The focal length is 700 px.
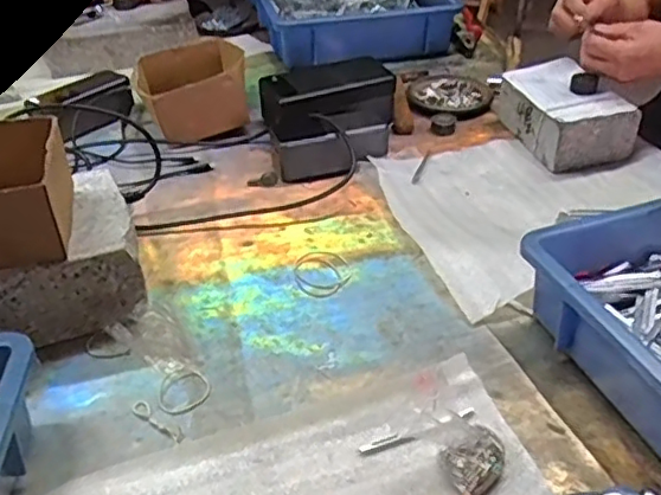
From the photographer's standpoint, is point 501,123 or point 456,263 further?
point 501,123

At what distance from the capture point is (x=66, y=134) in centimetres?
80.9

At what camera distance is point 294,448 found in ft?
1.579

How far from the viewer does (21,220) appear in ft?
1.656

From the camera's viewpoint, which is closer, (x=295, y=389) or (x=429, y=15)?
(x=295, y=389)

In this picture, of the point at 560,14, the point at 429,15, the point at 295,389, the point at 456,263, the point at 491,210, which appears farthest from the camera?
the point at 429,15

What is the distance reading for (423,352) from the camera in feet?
1.835

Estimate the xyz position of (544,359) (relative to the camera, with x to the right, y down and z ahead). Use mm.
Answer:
(170, 89, 553)

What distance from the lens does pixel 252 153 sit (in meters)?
0.814

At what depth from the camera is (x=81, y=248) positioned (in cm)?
54.6

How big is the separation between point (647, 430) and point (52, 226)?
1.466ft

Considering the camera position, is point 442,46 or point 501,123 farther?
point 442,46

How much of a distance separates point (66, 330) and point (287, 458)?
219 millimetres

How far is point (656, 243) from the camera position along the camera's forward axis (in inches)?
23.52

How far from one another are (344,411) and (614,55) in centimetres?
49.1

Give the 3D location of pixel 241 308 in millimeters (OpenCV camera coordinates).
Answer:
(-77, 53, 600)

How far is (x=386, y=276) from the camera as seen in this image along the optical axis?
0.640 meters

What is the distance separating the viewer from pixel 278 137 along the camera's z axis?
0.754 m

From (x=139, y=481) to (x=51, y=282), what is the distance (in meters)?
0.180

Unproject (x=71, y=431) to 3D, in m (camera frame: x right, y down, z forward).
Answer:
(-0.187, 0.133, 0.502)

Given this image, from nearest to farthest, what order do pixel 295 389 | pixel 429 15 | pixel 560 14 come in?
pixel 295 389, pixel 560 14, pixel 429 15

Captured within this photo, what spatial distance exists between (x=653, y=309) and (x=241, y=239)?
14.62 inches

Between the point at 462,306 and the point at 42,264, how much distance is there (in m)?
0.340
